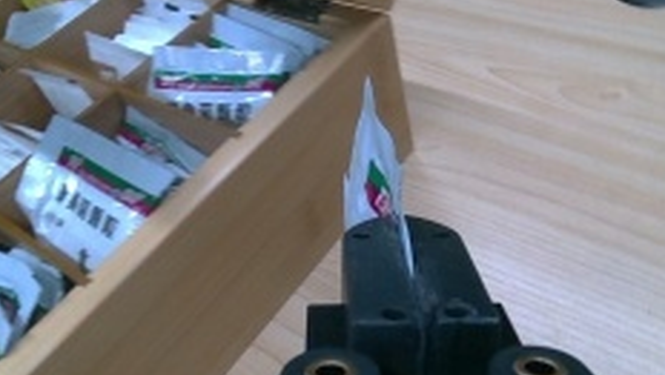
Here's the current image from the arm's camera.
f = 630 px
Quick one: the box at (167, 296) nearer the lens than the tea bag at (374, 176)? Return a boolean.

False

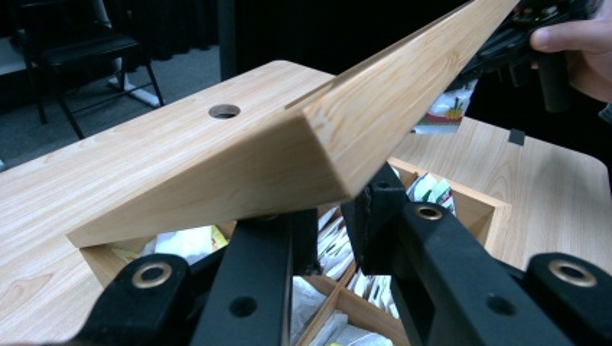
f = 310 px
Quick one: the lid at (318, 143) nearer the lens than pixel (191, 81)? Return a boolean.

True

